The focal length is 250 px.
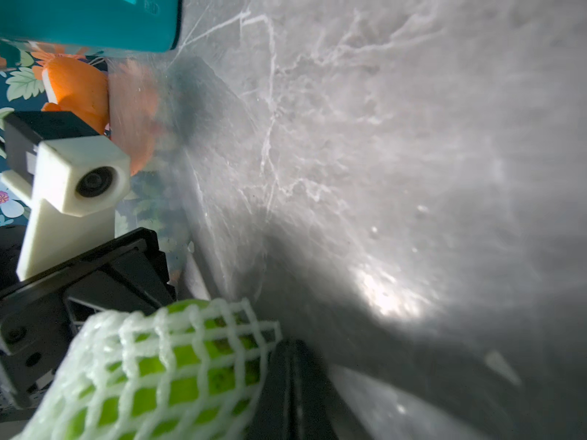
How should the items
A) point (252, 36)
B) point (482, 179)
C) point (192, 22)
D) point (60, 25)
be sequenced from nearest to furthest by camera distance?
1. point (482, 179)
2. point (252, 36)
3. point (60, 25)
4. point (192, 22)

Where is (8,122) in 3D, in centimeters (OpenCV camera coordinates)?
(-13.1, -4.2, 10.7)

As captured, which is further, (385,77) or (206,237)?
(206,237)

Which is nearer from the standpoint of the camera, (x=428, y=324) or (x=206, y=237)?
(x=428, y=324)

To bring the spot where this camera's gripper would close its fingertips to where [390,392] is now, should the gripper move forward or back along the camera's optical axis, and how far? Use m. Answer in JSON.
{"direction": "back", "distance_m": 0.023}

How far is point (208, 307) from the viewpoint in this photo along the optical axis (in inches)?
4.01

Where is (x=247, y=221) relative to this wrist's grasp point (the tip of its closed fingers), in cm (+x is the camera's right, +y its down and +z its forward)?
(-2.0, -4.8, 2.7)

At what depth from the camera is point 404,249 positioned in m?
0.067

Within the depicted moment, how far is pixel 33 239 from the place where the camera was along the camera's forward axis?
0.404 feet

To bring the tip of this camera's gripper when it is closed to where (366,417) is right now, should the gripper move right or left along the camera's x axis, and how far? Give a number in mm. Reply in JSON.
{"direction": "right", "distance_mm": 26}

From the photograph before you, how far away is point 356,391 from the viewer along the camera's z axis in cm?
8.2

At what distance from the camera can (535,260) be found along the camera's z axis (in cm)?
4.9

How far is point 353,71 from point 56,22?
0.171 m

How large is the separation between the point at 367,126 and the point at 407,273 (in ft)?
0.131

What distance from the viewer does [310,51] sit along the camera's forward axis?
0.283ft

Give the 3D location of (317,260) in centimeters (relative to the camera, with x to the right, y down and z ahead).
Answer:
(0.9, 1.4, 9.1)

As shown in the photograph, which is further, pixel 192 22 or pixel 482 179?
pixel 192 22

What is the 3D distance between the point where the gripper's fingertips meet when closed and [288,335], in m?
0.009

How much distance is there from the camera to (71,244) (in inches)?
5.66

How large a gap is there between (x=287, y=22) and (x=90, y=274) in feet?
0.539

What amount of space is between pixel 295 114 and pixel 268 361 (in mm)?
90

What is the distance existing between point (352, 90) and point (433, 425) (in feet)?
0.290

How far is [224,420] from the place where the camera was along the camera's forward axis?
3.18 inches

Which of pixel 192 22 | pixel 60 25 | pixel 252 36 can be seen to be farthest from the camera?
pixel 192 22

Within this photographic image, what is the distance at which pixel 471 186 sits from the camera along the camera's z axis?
0.056 metres

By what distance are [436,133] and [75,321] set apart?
0.188 metres

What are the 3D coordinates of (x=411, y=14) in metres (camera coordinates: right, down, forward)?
(0.030, -0.048, 0.062)
